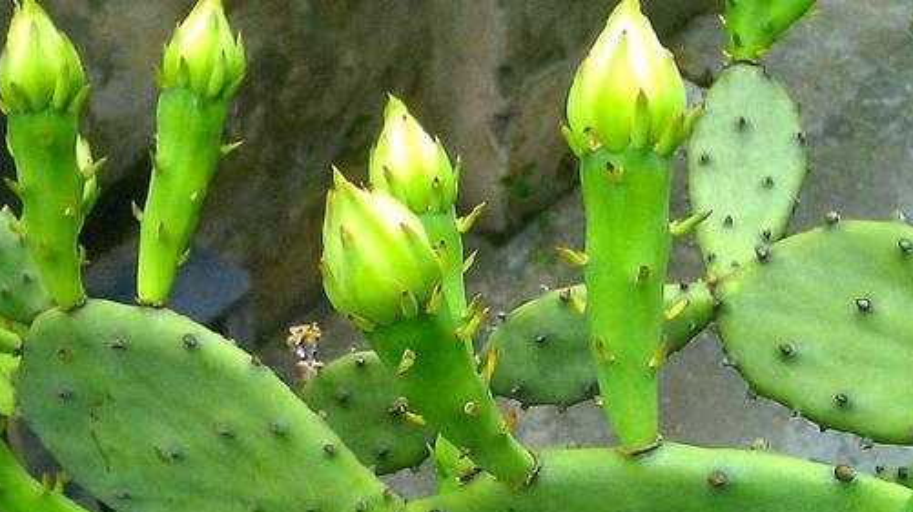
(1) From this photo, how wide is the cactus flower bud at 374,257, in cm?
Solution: roughly 3.0cm
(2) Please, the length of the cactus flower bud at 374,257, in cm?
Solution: roughly 4.4cm
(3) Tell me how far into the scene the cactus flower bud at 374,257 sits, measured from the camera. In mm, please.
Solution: roughly 659mm
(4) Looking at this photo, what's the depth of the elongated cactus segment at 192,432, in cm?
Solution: roughly 88.7cm
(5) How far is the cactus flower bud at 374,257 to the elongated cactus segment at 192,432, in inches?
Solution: roughly 9.7in
